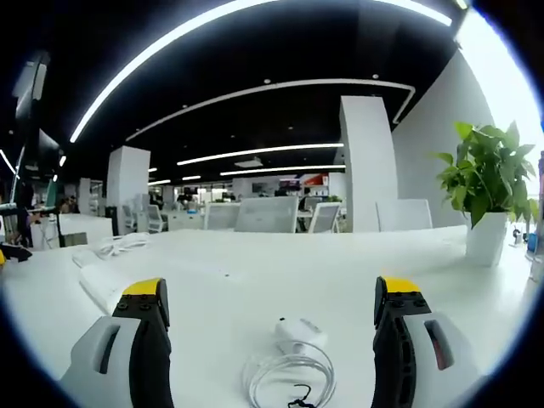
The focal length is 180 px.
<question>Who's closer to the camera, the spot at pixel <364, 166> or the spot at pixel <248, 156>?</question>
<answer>the spot at pixel <364, 166></answer>
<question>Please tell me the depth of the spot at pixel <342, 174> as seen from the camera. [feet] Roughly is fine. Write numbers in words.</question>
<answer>fifteen feet</answer>
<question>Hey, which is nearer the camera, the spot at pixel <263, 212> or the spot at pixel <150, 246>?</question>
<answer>the spot at pixel <150, 246></answer>
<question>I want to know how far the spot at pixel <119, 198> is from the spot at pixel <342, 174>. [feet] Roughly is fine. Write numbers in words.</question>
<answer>twenty feet</answer>
